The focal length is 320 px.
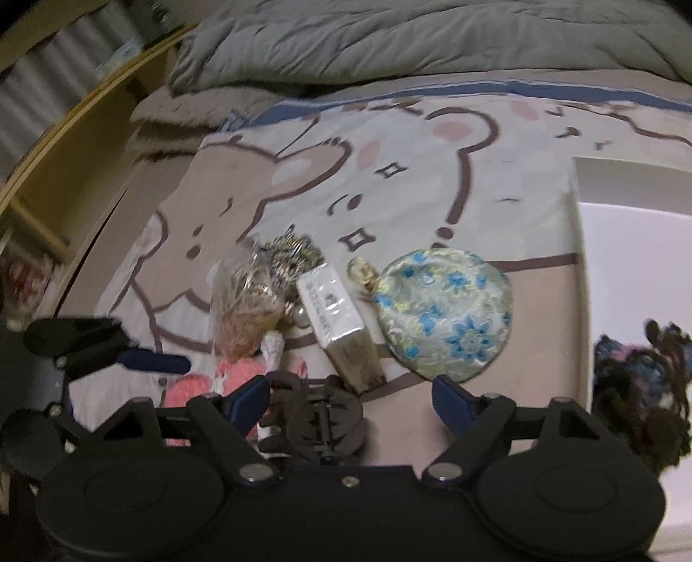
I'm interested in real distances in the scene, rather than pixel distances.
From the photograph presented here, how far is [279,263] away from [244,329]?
2.43 inches

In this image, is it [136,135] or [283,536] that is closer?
[283,536]

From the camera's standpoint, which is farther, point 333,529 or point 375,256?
point 375,256

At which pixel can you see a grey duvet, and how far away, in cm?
(411, 39), 44.7 cm

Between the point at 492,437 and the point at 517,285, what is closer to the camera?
the point at 492,437

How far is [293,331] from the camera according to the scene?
267 mm

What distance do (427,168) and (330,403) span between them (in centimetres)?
25.6

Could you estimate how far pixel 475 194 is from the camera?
0.274 metres

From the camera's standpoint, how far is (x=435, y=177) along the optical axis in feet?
0.994

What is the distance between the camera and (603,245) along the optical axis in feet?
0.656

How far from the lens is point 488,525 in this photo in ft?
0.131

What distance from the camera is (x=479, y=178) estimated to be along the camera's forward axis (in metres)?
0.283

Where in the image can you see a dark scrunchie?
(639, 389)

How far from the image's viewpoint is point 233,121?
557 mm

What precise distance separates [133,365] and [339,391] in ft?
0.509

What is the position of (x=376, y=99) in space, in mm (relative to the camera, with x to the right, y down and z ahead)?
(36, -304, 420)

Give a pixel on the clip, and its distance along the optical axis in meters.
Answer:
(320,419), 0.166 meters

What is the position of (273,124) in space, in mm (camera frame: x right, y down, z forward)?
(-138, -302, 485)

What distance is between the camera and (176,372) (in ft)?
0.721

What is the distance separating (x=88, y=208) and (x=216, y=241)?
738 mm
